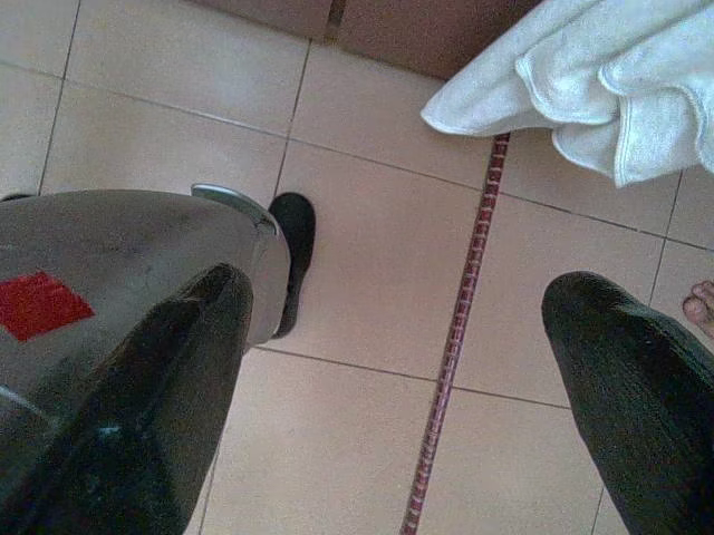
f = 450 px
How far is the thin red strip at pixel [457, 322] to the point at [683, 112]? I get 17.2 in.
how far away is the thin red strip at pixel [457, 322] from the camera in this shot 25.5 in from the camera.
what depth is the point at [449, 489] at It's 26.5 in away.
What's the distance to the point at [698, 313] from the camera position? I'd estimate 26.1 in.
Which is nearer to us in this shot, the point at [683, 112] or the point at [57, 173]? Looks like the point at [683, 112].
Find the depth of the point at [673, 85]. The point at [673, 85] sits about 9.7 in away.
